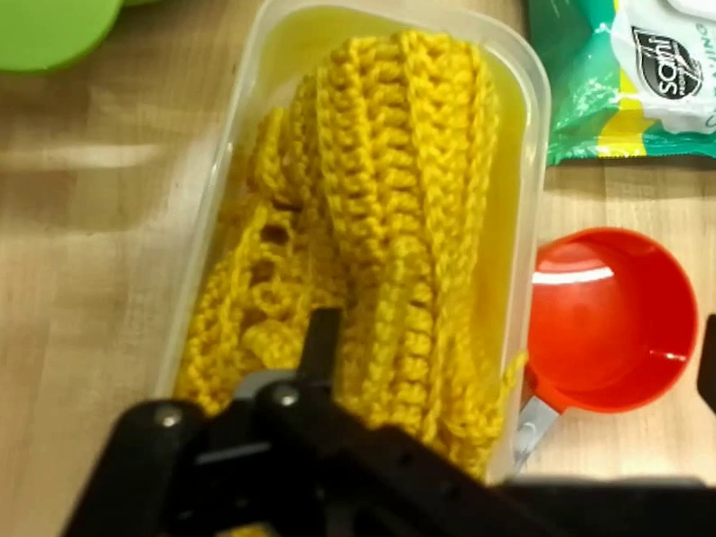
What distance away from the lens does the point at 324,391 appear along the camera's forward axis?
120 millimetres

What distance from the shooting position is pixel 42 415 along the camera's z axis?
0.256 m

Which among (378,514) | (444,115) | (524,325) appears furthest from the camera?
(524,325)

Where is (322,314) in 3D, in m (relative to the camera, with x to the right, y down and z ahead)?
(-0.008, 0.010, 0.150)

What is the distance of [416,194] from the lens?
189mm

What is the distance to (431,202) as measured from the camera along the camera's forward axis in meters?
0.187

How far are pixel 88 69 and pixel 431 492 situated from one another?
26.4 centimetres

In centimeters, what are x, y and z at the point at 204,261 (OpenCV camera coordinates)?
(-5.0, -0.2, 22.1)

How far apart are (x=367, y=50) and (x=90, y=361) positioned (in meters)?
0.160

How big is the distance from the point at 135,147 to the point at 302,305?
12.9 centimetres

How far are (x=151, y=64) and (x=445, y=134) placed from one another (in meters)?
0.161

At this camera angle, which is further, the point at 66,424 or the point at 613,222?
the point at 613,222

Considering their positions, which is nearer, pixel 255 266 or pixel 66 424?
pixel 255 266

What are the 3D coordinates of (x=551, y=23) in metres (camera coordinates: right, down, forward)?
(0.089, -0.113, 0.299)

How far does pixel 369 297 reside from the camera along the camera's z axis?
0.187 metres

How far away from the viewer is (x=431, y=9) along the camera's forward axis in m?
0.244

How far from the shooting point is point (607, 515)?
0.287ft

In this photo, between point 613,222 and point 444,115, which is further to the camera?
point 613,222

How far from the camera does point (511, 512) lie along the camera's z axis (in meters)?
0.077

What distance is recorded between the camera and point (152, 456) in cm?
10.0

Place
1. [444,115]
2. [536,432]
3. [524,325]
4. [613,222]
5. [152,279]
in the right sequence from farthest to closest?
[613,222] > [152,279] > [536,432] > [524,325] > [444,115]

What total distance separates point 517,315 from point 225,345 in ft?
0.314

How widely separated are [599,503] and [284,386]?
0.054 meters
